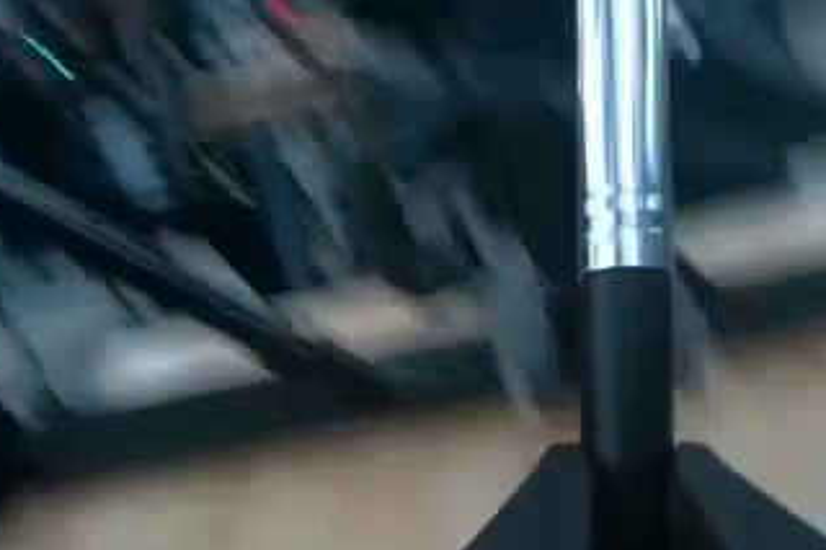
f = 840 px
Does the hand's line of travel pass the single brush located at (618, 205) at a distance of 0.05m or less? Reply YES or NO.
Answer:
YES.
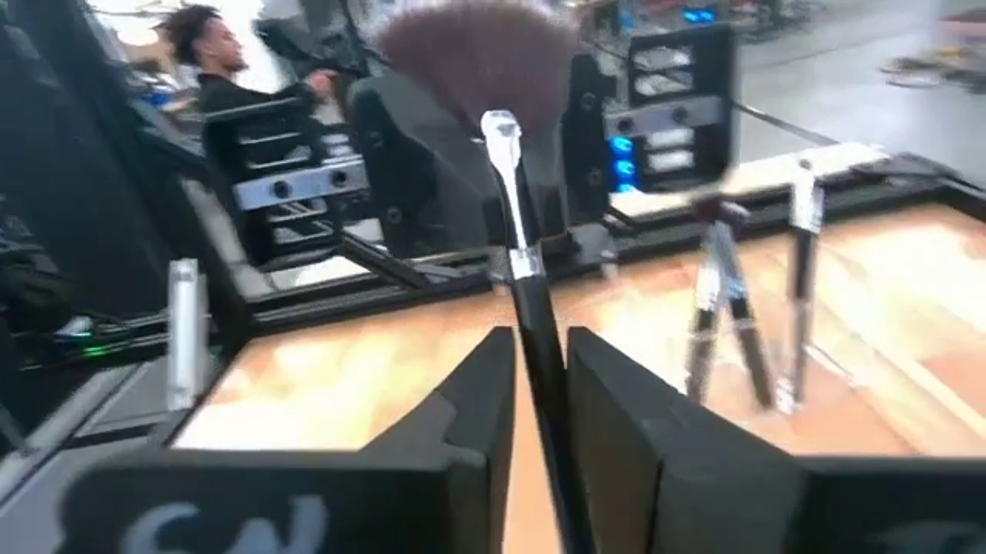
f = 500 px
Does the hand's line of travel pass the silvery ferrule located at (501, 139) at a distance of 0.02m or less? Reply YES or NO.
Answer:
NO.
